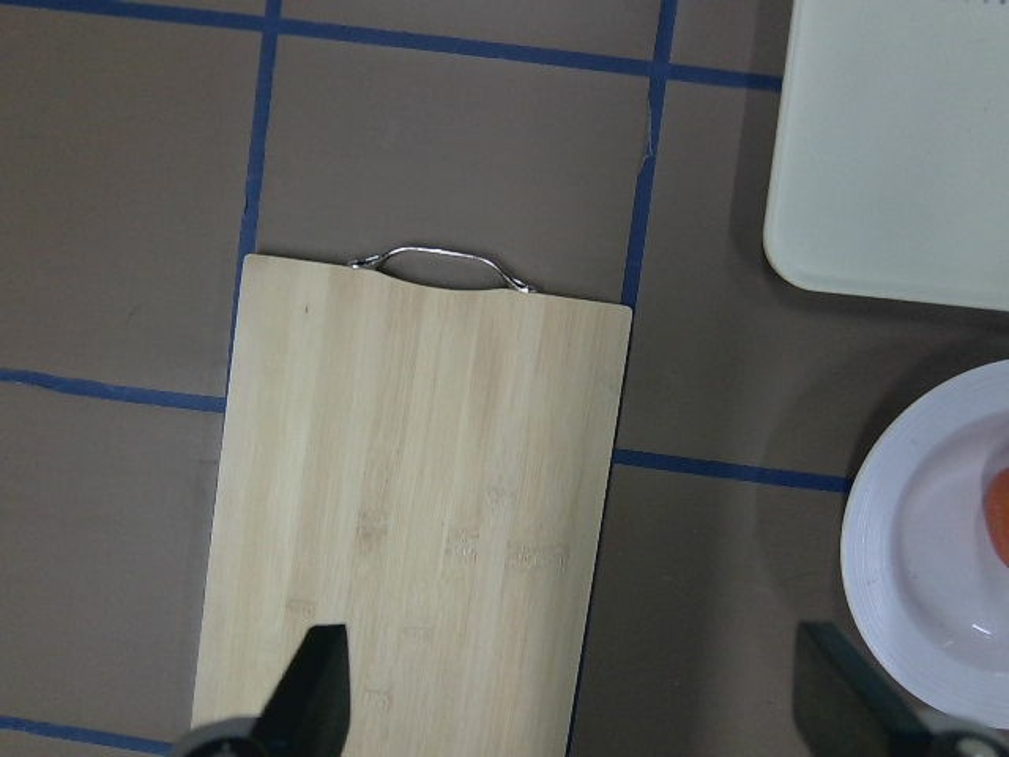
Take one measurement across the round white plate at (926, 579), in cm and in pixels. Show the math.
Real size ≈ 18.4 cm
Edges: (925, 396), (925, 701)
Size in pixels = 701 - 396 = 305 px
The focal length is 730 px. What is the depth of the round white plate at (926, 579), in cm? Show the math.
Depth = focal length × real size / size in pixels = 730 × 18.4 / 305 = 44.0 cm
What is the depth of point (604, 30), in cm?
44.7
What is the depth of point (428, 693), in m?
0.473
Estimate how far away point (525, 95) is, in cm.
45.2
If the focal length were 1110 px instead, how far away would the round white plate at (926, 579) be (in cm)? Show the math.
Depth = focal length × real size / size in pixels = 1110 × 18.4 / 305 = 67.0 cm
